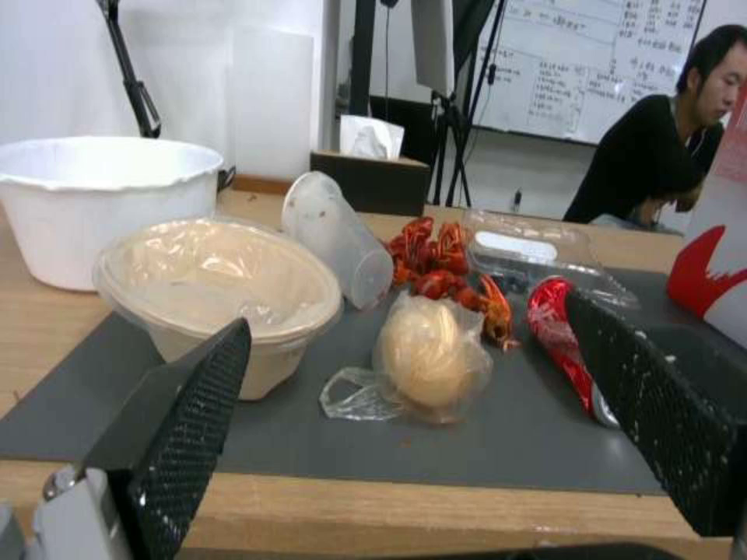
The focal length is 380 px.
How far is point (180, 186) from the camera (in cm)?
38.5
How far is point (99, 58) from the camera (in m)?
0.713
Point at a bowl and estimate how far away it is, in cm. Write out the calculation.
Position in the image: (183, 277)
Opposite edges: (163, 355), (266, 229)
Span in pixels = √((266 − 163)² + (355 − 229)²) = 163 px
Real span ≈ 13.3 cm
Depth = focal length × real span ÷ span in pixels = 380 × 13.3 ÷ 163 = 31.0 cm
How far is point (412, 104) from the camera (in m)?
2.501
